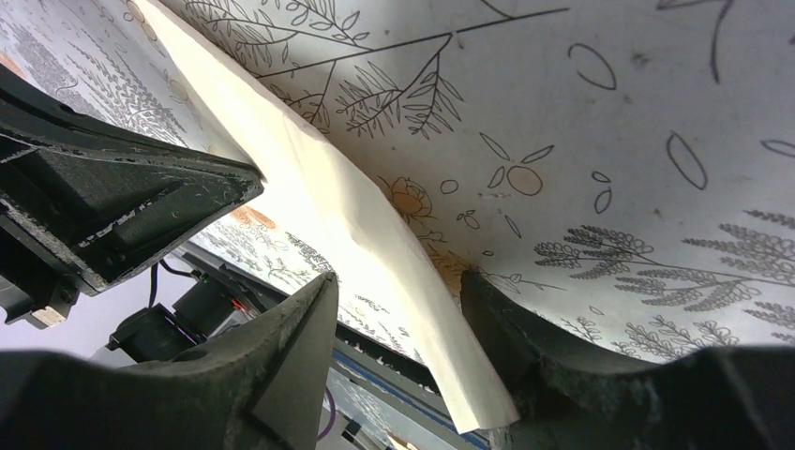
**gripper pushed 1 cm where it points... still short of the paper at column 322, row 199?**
yes

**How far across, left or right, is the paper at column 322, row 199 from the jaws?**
left by 3.1 cm

